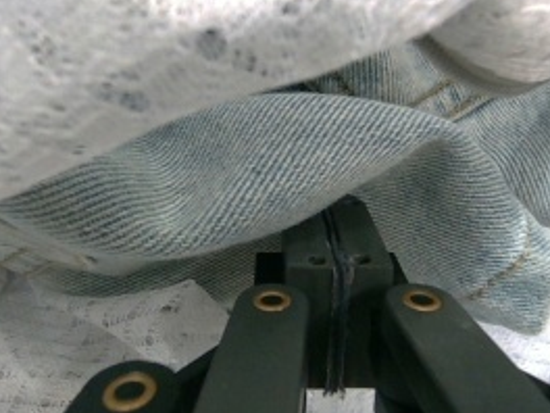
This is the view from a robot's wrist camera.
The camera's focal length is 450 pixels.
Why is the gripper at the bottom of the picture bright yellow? It isn't yellow; the gripper is dark, close to black.
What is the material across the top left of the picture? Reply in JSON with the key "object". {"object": "white textured fabric"}
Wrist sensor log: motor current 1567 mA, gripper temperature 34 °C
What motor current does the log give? 1567 mA
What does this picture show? A dark robotic gripper with brass-coloured ring fittings is up against light blue denim, with white, textured lacy-looking fabric around it.
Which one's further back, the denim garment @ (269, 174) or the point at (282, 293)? the denim garment @ (269, 174)
